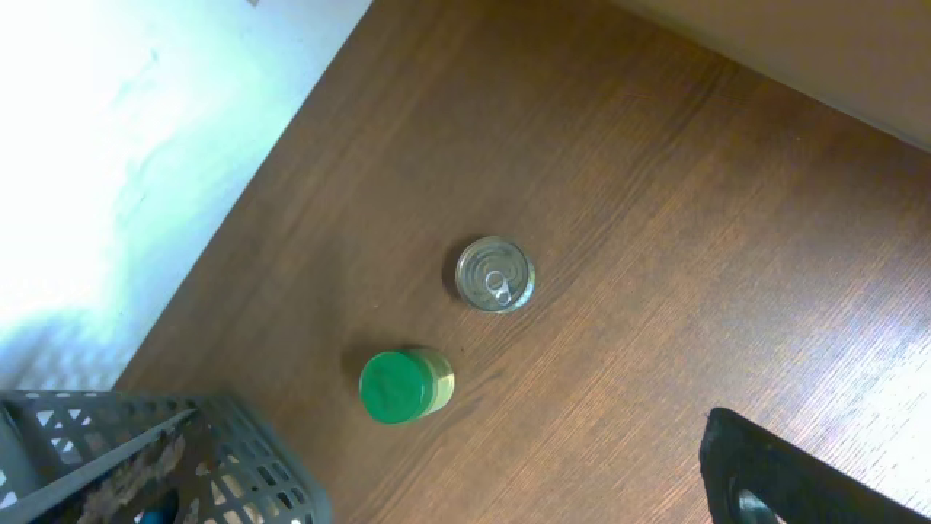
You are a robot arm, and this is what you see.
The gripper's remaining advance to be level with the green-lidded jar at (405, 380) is 27 cm.
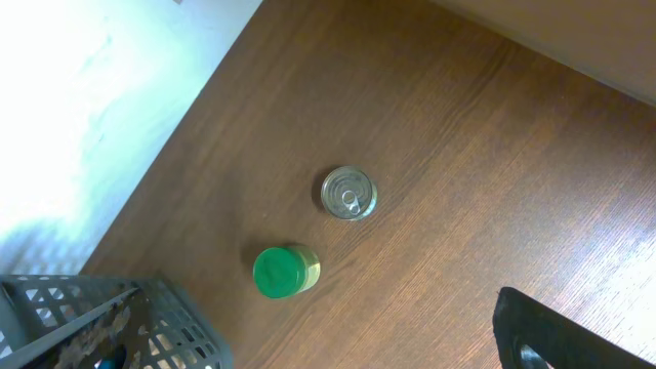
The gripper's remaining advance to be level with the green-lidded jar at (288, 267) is 27 cm.
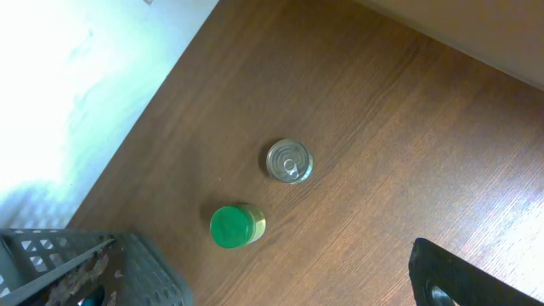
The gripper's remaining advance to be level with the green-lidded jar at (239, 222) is 27 cm.
